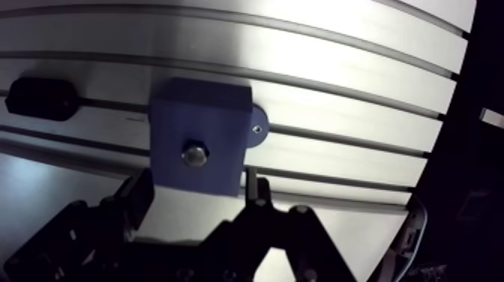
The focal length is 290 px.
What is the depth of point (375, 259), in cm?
35.7
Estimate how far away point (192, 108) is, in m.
0.201
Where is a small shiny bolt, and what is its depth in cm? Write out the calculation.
Location: (195, 157)
Endpoints: (185, 163), (205, 150)
Apparent span = sqrt((205 - 185)^2 + (163 - 150)^2) = 24 px
Physical span ≈ 1.8 cm
Depth = focal length * physical span / apparent span = 290 * 1.8 / 24 = 21.8 cm
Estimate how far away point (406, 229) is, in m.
0.337
